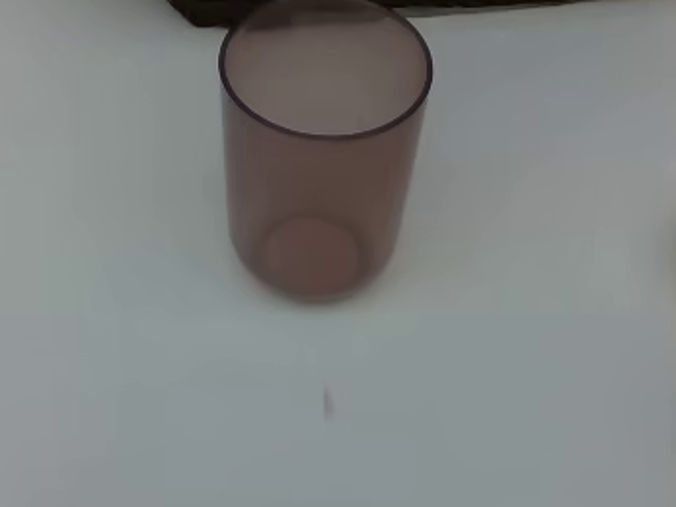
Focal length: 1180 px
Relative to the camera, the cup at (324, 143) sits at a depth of 35.3 cm.
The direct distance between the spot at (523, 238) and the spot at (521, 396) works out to 7.4 cm.
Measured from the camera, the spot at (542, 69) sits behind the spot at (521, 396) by 10.8 cm.
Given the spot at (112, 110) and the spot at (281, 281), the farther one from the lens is the spot at (112, 110).
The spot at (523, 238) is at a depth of 46.3 cm.
